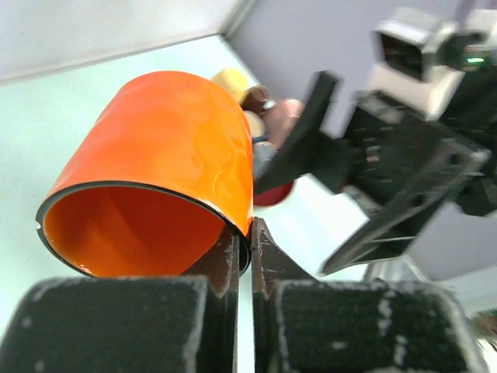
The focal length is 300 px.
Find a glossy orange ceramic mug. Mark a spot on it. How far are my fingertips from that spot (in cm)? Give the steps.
Where the fingertips would meet: at (247, 225), depth ≈ 14.9 cm
Glossy orange ceramic mug: at (144, 198), depth ≈ 17.3 cm
Ahead = object depth - fingertip depth = 17.3 - 14.9 = 2.4 cm
Right of the fingertips ≈ -5.9 cm
Down from the fingertips ≈ -1.2 cm
Total distance = √(ahead² + right² + down²) = √(2.4² + (-5.9)² + (-1.2)²) = 6.5 cm
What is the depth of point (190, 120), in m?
0.13
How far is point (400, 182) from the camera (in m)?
0.23
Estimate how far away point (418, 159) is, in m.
0.22
